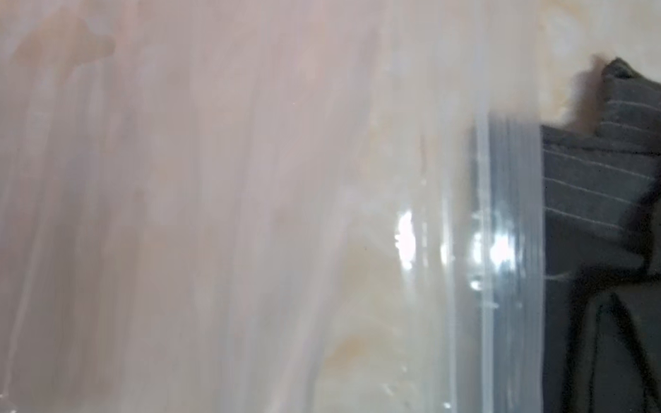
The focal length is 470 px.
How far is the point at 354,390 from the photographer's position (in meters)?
0.195

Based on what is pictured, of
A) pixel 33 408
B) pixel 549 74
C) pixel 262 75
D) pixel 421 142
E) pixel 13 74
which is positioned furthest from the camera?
pixel 549 74

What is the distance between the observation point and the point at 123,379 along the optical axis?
6.44 inches

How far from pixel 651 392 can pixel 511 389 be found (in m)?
0.046

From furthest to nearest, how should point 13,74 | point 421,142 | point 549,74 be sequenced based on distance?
1. point 549,74
2. point 421,142
3. point 13,74

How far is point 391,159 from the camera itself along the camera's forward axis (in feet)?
0.744

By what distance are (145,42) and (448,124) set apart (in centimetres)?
14.5

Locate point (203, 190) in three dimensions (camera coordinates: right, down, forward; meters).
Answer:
(-0.053, -0.006, 0.191)

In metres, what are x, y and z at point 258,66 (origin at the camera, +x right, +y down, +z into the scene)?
(-0.034, -0.060, 0.215)

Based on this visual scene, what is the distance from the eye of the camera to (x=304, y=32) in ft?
0.748

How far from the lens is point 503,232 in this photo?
23.7 centimetres

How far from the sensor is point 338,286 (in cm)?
20.3

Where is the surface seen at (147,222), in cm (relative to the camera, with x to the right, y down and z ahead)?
(-7.4, 0.6, 18.0)

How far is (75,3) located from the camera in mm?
190

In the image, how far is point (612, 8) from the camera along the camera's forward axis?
0.987 ft

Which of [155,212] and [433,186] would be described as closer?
[155,212]

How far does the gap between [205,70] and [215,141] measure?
0.106 feet

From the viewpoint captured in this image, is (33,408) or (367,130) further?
(367,130)

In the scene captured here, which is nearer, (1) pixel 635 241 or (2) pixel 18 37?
(2) pixel 18 37

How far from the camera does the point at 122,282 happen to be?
171mm

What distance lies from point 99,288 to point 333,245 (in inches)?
3.82

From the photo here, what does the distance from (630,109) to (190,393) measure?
0.229 m

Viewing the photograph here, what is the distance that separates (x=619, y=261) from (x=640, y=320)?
0.091 feet
